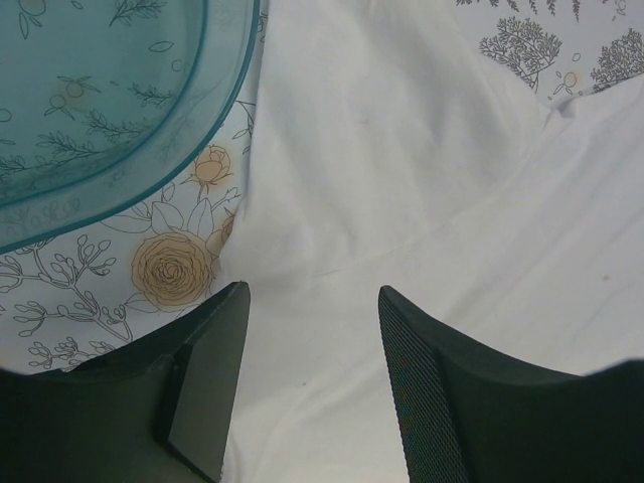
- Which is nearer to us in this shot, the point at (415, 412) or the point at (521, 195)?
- the point at (415, 412)
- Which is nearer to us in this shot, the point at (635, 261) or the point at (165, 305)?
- the point at (165, 305)
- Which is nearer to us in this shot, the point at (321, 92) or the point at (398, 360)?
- the point at (398, 360)
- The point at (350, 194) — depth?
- 217 millimeters
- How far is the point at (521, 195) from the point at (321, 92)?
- 141 millimeters
